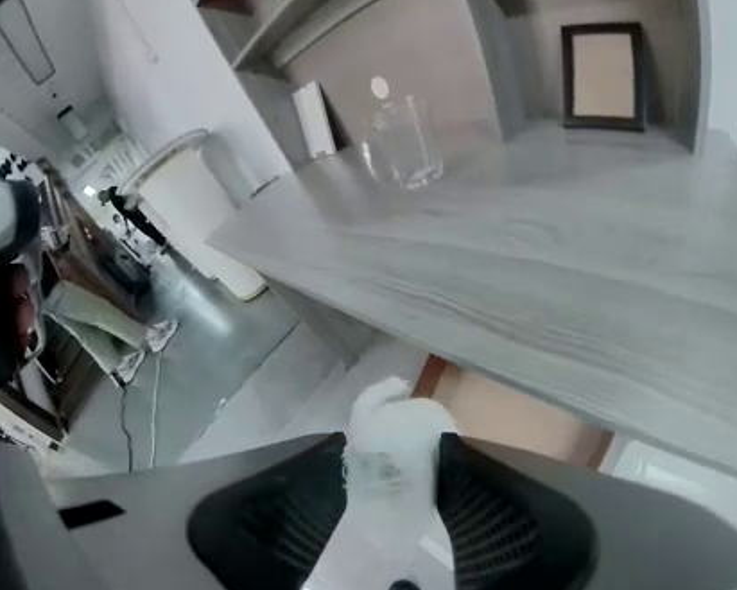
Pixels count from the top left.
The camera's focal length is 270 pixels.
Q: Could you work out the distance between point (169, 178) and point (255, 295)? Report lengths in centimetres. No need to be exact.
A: 66
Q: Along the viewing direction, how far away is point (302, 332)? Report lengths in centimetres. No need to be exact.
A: 103
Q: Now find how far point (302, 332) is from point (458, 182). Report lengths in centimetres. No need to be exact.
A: 86
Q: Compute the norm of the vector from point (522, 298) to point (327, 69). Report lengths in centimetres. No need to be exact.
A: 73
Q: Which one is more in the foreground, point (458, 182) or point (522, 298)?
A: point (522, 298)
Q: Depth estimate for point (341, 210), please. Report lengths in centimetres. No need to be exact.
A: 39
